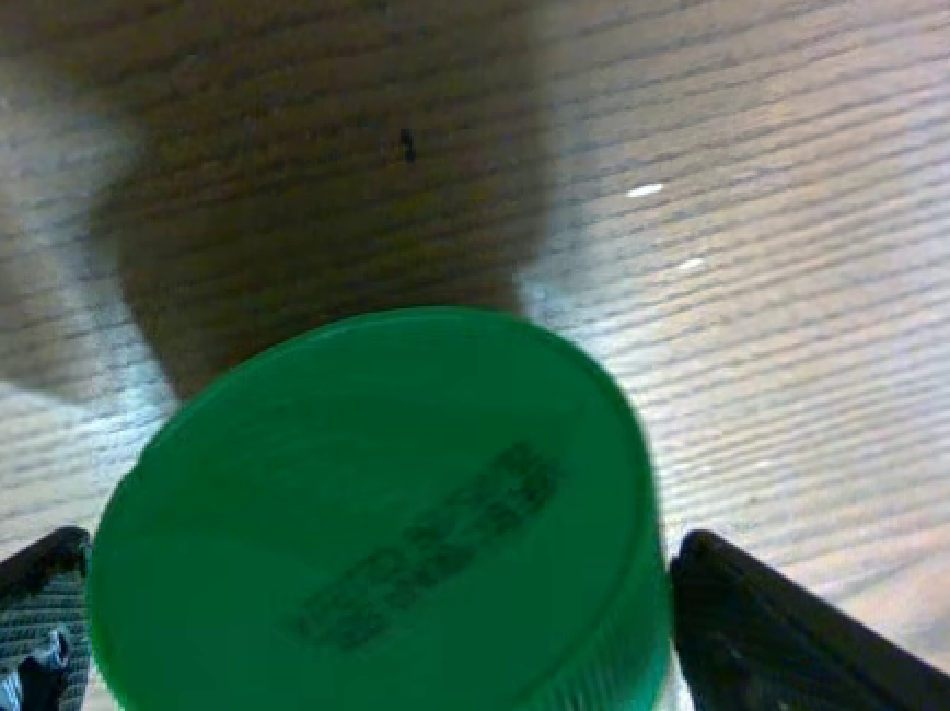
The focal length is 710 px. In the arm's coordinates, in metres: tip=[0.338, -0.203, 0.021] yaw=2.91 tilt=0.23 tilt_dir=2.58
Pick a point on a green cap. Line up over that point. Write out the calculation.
Green cap: at (373, 493)
Going straight down, the gripper lands at: (334, 425)
Error right in the image ≈ 0.000 m
Error up in the image ≈ 0.019 m (as if seen from straight overhead; perspective puts the point's pixel below the landing spot)
Image right, in the arm's axes = (cos(yaw), sin(yaw)) = (cos(2.91), sin(2.91)) = (-0.973, 0.230)
Image up, in the arm's axes = (-sin(yaw), cos(yaw)) = (-0.230, -0.973)
Move = error right × image right + error up × image up = 0.000 × (-0.973, 0.230) + 0.019 × (-0.230, -0.973) = (-0.004, -0.018) m
New position = tip + move = (0.338, -0.203) + (-0.004, -0.018) = (0.334, -0.221) m
Length of the move = √((-0.004)² + (-0.018)²) = 0.018 m
Lined up before moving (within 0.02 m)? 0.018 < 0.02, so yes
